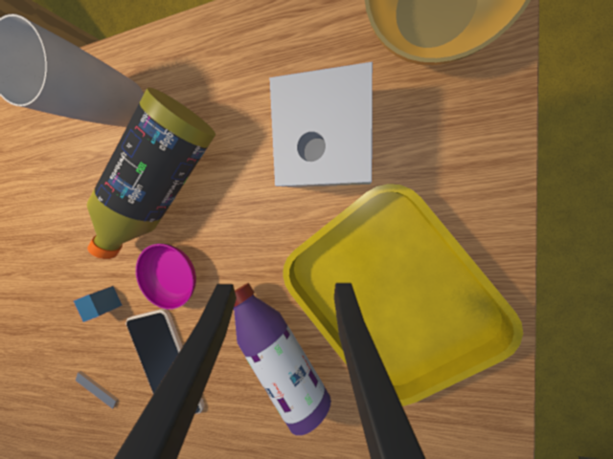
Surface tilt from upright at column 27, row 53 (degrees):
1 deg
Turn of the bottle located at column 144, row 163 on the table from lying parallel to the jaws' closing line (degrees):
49 deg
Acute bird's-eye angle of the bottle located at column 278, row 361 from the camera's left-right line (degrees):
58 deg
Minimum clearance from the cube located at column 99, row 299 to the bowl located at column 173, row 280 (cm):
7.1 centimetres
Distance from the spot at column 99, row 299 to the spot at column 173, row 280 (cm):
10.9 centimetres
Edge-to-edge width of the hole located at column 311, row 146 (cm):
2.4 centimetres
